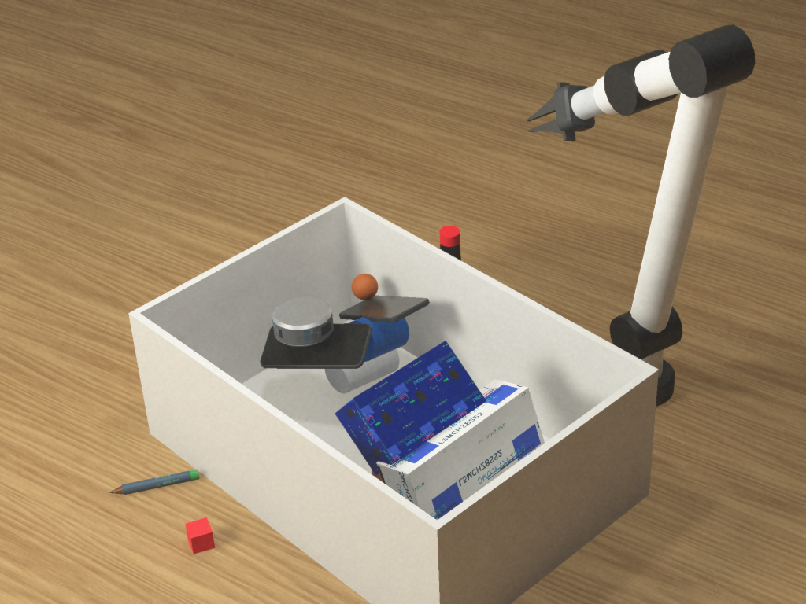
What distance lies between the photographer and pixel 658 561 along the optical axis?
2.033 metres

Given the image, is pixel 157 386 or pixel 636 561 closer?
pixel 636 561

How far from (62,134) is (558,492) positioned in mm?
1442

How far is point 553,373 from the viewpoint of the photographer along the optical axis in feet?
7.062

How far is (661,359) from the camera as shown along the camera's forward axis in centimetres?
225.8

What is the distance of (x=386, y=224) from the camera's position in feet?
7.529

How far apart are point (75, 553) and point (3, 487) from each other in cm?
18.1

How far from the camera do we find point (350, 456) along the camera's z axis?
2214 millimetres

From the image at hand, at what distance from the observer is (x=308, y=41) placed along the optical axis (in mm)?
3253

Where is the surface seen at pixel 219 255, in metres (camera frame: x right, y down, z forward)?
(-0.308, -0.079, 2.636)

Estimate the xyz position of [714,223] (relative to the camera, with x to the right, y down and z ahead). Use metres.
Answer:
(0.528, -0.133, 2.654)

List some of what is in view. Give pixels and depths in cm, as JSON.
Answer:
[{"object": "box", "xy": [410, 406], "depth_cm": 198.1}, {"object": "phone", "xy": [322, 354], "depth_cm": 220.7}]

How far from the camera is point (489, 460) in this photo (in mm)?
2006

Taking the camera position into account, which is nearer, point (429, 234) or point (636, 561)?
point (636, 561)

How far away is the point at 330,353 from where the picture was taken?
2.204 m

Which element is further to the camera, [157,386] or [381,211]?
[381,211]

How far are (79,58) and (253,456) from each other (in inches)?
57.05

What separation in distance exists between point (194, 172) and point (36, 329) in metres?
0.503
